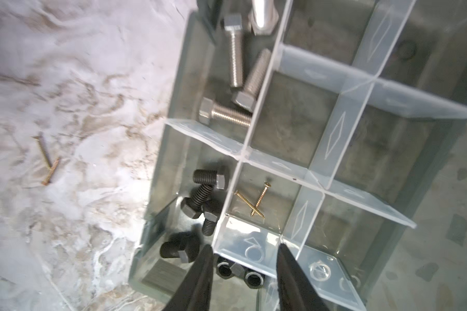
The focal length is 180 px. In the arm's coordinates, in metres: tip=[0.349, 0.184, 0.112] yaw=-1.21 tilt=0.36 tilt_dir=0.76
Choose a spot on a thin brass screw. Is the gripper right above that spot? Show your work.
Thin brass screw: at (45, 182)
Where the gripper would land: (256, 192)
Gap right in the image ≈ -0.252 m
Gap up in the image ≈ 0.004 m
Image right, in the arm's axes = (cos(yaw), sin(yaw)) = (cos(-1.21), sin(-1.21)) = (0.353, -0.936)
Image up, in the arm's axes = (-sin(yaw), cos(yaw)) = (0.936, 0.353)
Move = gap right · image right + gap up · image up = -0.252 · (0.353, -0.936) + 0.004 · (0.936, 0.353) = (-0.085, 0.237) m
Target = tip + move = (0.349, 0.184) + (-0.085, 0.237) = (0.264, 0.421) m
Length of the move = √((-0.085)² + 0.237²) = 0.252 m
Lined up (within 0.02 m)? 0.252 ≥ 0.02, so no
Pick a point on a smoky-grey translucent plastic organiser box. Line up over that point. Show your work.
Smoky-grey translucent plastic organiser box: at (244, 242)
Where the gripper would land: (256, 192)
Gap right in the image ≈ -0.007 m
Gap up in the image ≈ -0.034 m
Image right, in the arm's axes = (cos(yaw), sin(yaw)) = (cos(-1.21), sin(-1.21)) = (0.353, -0.936)
Image up, in the arm's axes = (-sin(yaw), cos(yaw)) = (0.936, 0.353)
Move = gap right · image right + gap up · image up = -0.007 · (0.353, -0.936) + (-0.034) · (0.936, 0.353) = (-0.034, -0.005) m
Target = tip + move = (0.349, 0.184) + (-0.034, -0.005) = (0.315, 0.179) m
Length of the move = √((-0.034)² + (-0.005)²) = 0.034 m
Already lined up (within 0.02 m)? 0.034 ≥ 0.02, so no
